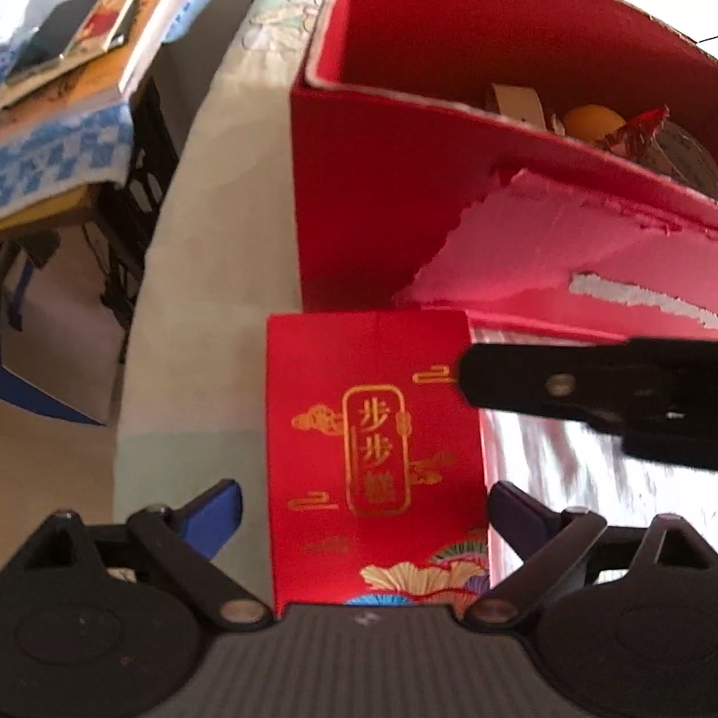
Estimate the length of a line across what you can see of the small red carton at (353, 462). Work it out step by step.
Real size ≈ 7.6 cm
Edges: (267, 465), (482, 460)
Size in pixels = √((482 - 267)² + (465 - 460)²) = 215 px
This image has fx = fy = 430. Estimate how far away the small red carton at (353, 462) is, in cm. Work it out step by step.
Depth = focal length · real size / size in pixels = 430 · 7.6 / 215 = 15.2 cm
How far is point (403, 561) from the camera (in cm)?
13.8
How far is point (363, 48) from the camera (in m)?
0.216
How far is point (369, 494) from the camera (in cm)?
14.3
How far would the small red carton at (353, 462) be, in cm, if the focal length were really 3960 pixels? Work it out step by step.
Depth = focal length · real size / size in pixels = 3960 · 7.6 / 215 = 140.0 cm
